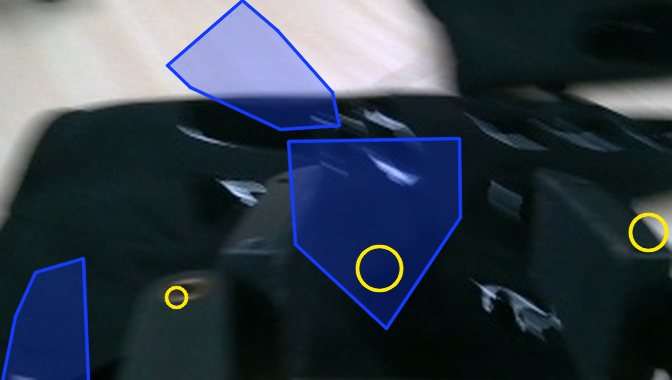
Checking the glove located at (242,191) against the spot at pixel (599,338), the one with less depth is the spot at pixel (599,338).
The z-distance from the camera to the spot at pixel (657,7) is 0.162 m.
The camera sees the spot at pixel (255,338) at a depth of 0.072 m.
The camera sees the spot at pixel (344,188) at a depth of 0.132 m.
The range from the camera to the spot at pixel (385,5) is 0.198 m.
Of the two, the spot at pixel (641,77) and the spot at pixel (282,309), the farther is the spot at pixel (641,77).
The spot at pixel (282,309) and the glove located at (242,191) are 0.082 m apart.
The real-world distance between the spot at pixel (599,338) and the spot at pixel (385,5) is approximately 0.162 m.
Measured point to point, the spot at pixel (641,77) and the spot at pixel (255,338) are 0.162 m apart.
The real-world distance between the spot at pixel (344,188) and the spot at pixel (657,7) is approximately 0.134 m.
